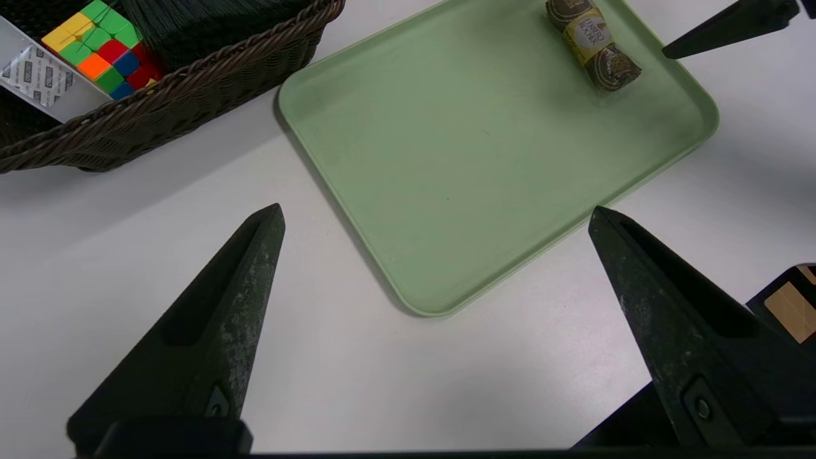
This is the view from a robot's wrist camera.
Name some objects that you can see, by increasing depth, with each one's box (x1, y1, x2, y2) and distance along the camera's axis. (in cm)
brown wicker basket: [0, 0, 345, 173]; 30.9 cm
rubik's cube: [42, 0, 162, 99]; 32.0 cm
green tray: [279, 0, 718, 316]; 39.5 cm
brown snack package: [546, 0, 642, 92]; 40.1 cm

